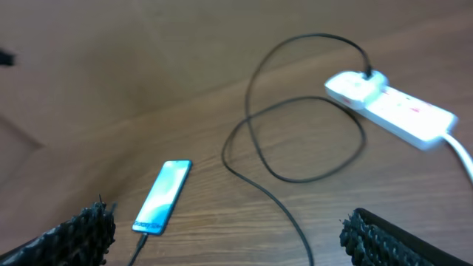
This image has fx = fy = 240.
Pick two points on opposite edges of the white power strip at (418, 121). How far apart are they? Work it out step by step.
Actual span ~ 23.0 cm
Edge pixels: (339, 74), (464, 148)
Span in the image = sqrt((464 - 339)**2 + (148 - 74)**2) = 145 px
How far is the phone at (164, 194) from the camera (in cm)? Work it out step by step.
Actual span ~ 15.6 cm
Edge pixels: (146, 232), (182, 159)
Span in the image = sqrt((182 - 146)**2 + (232 - 159)**2) = 81 px
Depth = focal length * actual span / span in the image = 240 * 15.6 / 81 = 46.2 cm
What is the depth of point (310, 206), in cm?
34.5
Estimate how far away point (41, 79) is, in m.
0.71
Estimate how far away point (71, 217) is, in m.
0.56
